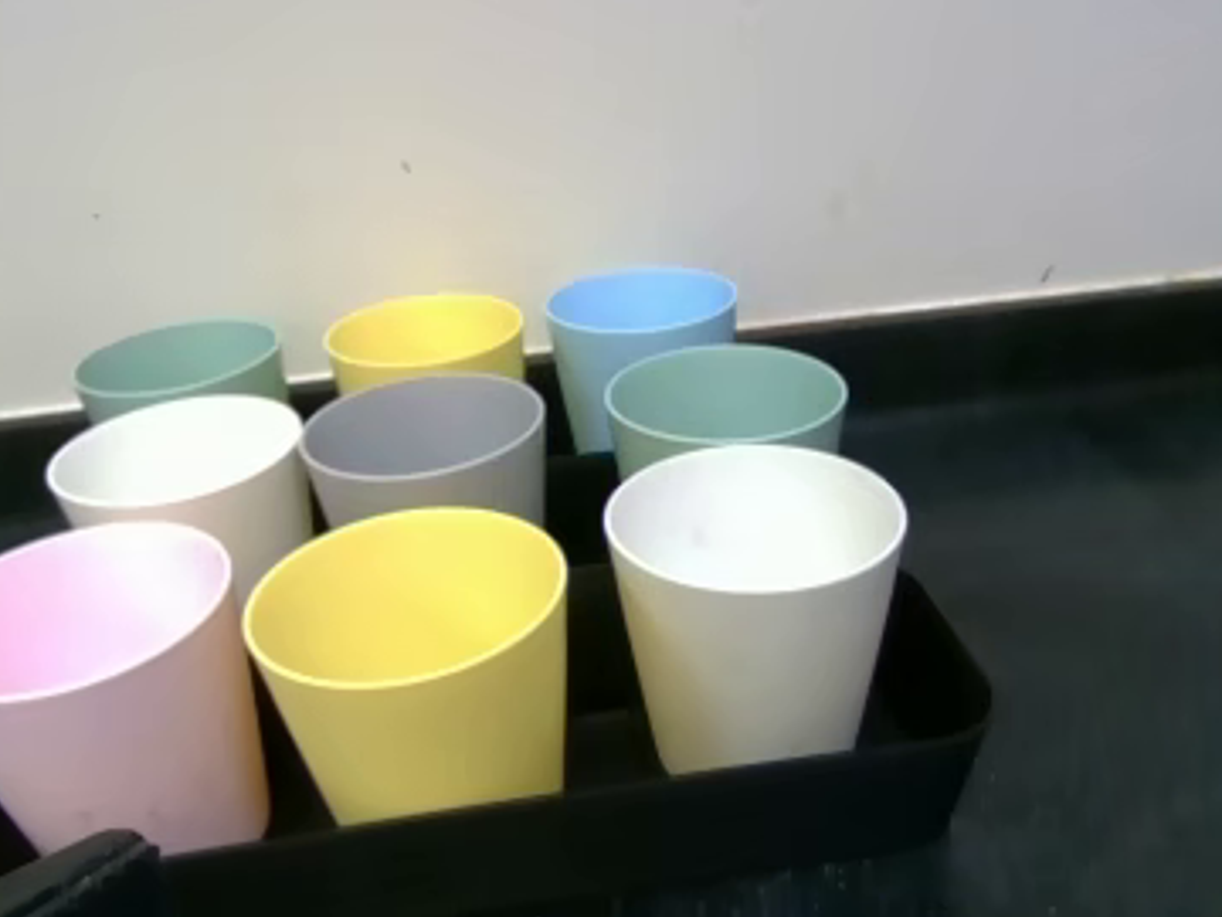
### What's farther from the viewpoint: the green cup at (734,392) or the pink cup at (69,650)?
the green cup

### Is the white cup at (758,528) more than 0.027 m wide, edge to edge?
yes

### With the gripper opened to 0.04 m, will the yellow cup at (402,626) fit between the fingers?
no

